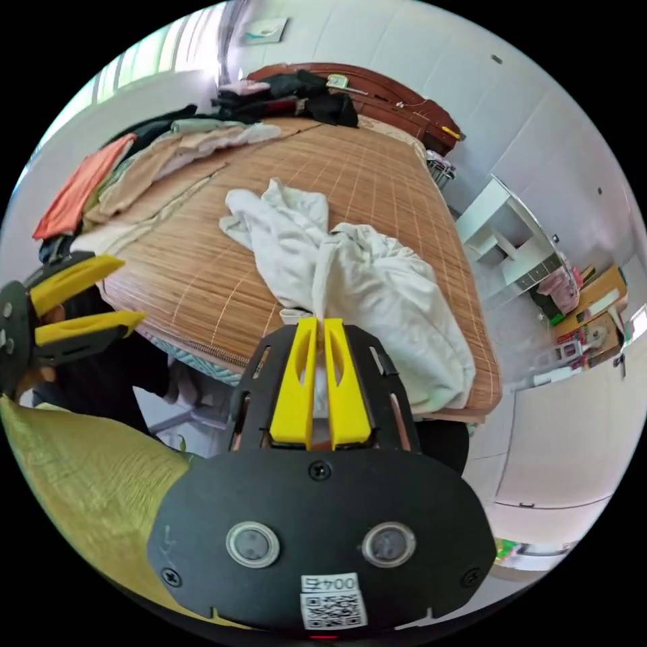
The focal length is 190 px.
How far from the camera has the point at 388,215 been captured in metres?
0.395

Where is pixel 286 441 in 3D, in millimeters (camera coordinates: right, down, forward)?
(-13, 40, 58)

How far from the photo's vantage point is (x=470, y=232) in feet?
4.000

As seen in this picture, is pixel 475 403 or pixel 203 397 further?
pixel 203 397

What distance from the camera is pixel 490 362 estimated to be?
0.878 feet

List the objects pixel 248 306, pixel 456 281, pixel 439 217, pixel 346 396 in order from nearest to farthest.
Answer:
1. pixel 346 396
2. pixel 248 306
3. pixel 456 281
4. pixel 439 217

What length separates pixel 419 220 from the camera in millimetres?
429

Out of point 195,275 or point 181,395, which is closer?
point 195,275

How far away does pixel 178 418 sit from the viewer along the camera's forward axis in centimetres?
41.1

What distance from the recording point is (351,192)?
1.321 ft

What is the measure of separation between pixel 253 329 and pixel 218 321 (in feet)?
0.142

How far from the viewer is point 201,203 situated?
0.287 metres

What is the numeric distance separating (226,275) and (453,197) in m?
2.335

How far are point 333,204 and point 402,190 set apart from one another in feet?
1.062

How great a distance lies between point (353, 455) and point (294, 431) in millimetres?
23

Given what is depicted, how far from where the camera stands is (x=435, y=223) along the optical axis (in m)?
0.449

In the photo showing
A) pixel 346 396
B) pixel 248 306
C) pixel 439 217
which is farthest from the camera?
pixel 439 217

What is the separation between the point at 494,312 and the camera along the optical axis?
122.6 cm

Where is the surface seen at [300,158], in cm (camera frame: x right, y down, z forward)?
(-7.5, -52.2, 44.3)

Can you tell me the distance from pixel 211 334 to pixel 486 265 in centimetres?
232.8

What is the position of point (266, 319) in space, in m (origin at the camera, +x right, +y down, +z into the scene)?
(-0.066, -0.009, 0.209)

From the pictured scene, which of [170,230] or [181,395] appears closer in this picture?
[170,230]

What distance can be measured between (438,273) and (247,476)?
442 millimetres
